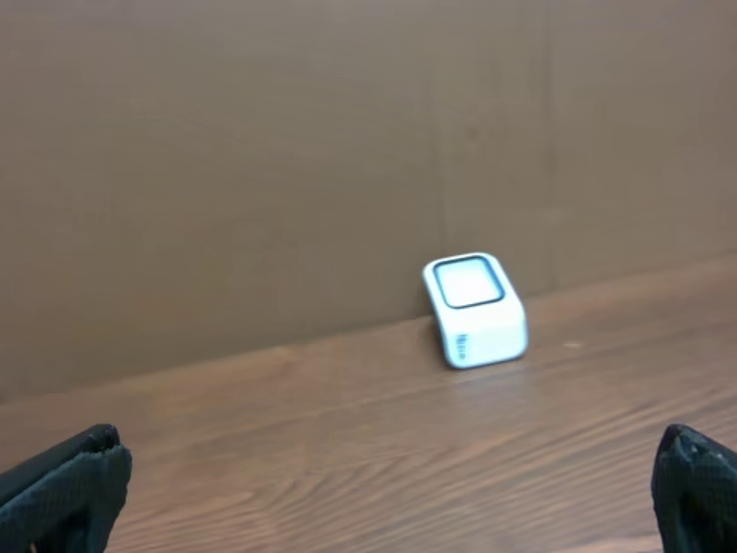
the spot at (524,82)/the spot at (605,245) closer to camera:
The spot at (524,82).
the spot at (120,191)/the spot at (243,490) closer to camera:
The spot at (243,490).
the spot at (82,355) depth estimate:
69.6 centimeters.
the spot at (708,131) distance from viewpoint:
63.8 centimeters.
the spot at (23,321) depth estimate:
67.4 centimeters.
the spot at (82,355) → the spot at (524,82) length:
68.8 centimeters.
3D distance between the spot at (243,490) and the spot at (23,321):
44.6 centimeters.
